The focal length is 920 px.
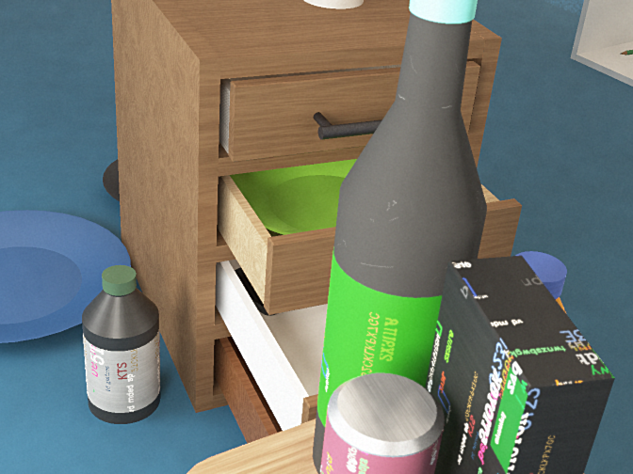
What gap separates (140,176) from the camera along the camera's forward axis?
0.981 m

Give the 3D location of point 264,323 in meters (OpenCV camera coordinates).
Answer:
(-0.044, 0.073, 0.776)

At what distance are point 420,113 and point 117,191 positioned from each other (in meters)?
0.860

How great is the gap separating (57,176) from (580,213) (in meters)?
0.738

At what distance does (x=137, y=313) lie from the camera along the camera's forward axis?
842 millimetres

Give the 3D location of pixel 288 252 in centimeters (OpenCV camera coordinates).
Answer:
(-2.1, 1.2, 70.7)

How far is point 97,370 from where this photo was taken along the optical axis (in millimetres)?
859

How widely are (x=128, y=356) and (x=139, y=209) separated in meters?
0.218

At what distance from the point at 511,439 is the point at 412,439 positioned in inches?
1.81

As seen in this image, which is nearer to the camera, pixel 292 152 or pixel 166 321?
pixel 292 152

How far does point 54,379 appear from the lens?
93.6cm

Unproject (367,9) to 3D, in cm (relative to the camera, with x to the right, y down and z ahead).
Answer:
(4.8, -21.1, 85.2)

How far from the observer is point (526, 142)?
1.497 meters

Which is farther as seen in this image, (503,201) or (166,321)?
(166,321)

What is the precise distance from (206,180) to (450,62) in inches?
15.36

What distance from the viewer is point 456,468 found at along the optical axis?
430 millimetres

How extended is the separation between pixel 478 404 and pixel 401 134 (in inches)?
5.13

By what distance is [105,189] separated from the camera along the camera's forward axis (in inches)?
48.03

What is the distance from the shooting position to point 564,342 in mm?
376

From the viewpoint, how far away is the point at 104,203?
1.230m
